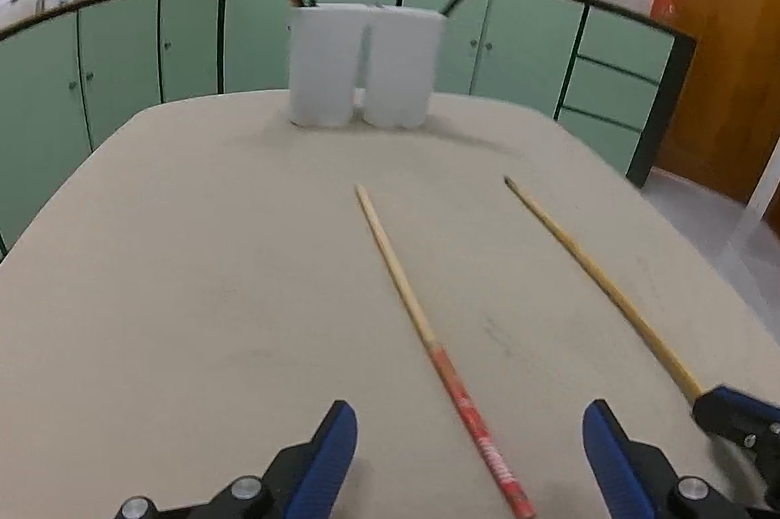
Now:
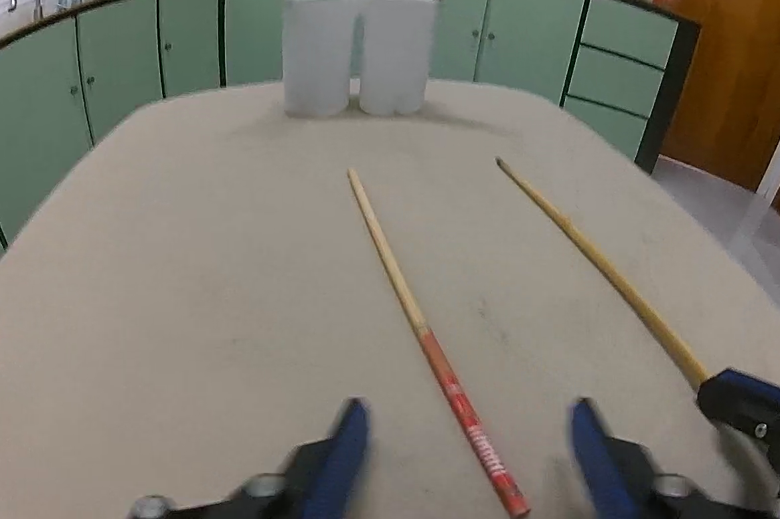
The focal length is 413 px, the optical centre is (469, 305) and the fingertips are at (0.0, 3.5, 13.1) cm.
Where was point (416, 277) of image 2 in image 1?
[426, 293]
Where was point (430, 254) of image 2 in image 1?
[439, 271]
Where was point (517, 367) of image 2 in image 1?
[522, 382]
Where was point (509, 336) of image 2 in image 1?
[516, 353]
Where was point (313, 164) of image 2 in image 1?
[320, 176]
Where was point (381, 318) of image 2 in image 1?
[392, 332]
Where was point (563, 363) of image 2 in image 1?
[568, 380]
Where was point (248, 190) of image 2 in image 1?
[257, 200]
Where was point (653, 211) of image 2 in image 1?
[647, 232]
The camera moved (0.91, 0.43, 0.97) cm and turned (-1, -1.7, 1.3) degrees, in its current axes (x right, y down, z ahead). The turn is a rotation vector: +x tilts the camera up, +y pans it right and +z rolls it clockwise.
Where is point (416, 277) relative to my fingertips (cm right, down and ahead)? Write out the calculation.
Same point in image 1: (426, 293)
Lens distortion: small
With the camera's turn undone = (426, 293) rotated by (1, 1.7, -1.3) degrees = (438, 287)
Parallax in x = 438 - 416 = 22 px
Pixels from centre = 438 - 469 = -31 px
Depth = (focal length × move right - pixels from centre × move ahead) / parallax = (413 × 0.91 - (-31) × 0.97) / 22 = (375.83 - (-30.07)) / 22 = 405.9 / 22 = 18.4 cm
Right of the camera = (x - centre x) × depth / focal length = (416 - 469) × 18.4 / 413 = -2.4 cm
Down from the camera = (y - centre y) × depth / focal length = (277 - 305) × 18.4 / 413 = -1.2 cm
Offset = (right, down, depth) - fingertips = (-2.4, -1.2, 18.4) - (0.0, 3.5, 13.1) = (-2.4, -4.7, 5.3) cm
Between the fingers? no
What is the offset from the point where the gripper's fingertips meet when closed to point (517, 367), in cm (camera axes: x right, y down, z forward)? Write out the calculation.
Same point in image 1: (522, 382)
Lens distortion: small
With the camera's turn undone = (522, 382) rotated by (1, 1.7, -1.3) degrees = (536, 374)
Parallax in x = 536 - 517 = 19 px
Pixels from centre = 536 - 469 = 67 px
Depth = (focal length × move right - pixels from centre × move ahead) / parallax = (413 × 0.91 - 67 × 0.97) / 19 = (375.83 - 64.99) / 19 = 310.84 / 19 = 16.4 cm
Right of the camera = (x - centre x) × depth / focal length = (517 - 469) × 16.4 / 413 = 1.9 cm
Down from the camera = (y - centre y) × depth / focal length = (367 - 305) × 16.4 / 413 = 2.5 cm
Offset = (right, down, depth) - fingertips = (1.9, 2.5, 16.4) - (0.0, 3.5, 13.1) = (1.9, -1.0, 3.3) cm
Between the fingers? no
